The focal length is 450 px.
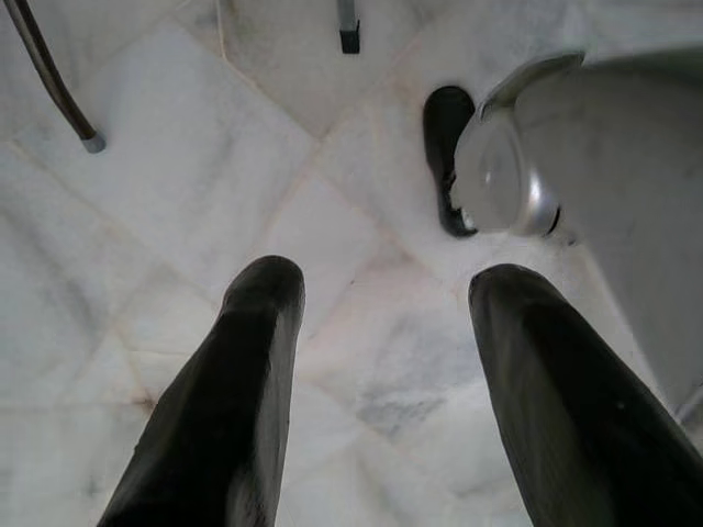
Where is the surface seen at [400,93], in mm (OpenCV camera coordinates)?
(59, -215, 579)

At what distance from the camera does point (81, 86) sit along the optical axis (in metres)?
0.609

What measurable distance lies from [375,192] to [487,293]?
524 mm

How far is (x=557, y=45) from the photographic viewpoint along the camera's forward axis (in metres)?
0.554

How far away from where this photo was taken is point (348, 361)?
672mm

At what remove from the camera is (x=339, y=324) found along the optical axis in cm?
65.9

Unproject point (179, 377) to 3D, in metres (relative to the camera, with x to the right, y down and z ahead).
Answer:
(-0.025, 0.017, 0.065)

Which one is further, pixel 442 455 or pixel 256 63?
pixel 442 455

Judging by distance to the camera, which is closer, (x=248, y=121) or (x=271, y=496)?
(x=271, y=496)

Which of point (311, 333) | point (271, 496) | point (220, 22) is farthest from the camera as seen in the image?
point (311, 333)

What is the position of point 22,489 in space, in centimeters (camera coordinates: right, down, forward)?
(-60.0, 41.4, 81.0)

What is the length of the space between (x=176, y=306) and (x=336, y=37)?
443 mm

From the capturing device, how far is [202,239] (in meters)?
0.646

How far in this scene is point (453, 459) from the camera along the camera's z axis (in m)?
0.695

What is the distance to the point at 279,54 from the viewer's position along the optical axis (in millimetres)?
579

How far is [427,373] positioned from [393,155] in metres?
0.320

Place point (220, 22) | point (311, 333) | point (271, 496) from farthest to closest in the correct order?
point (311, 333)
point (220, 22)
point (271, 496)

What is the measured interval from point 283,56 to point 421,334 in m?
0.422

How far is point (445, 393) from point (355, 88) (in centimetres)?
45.2

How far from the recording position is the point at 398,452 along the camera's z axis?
2.303 feet

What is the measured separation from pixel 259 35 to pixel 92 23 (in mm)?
224

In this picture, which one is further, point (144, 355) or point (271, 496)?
point (144, 355)

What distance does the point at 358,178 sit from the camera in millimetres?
608
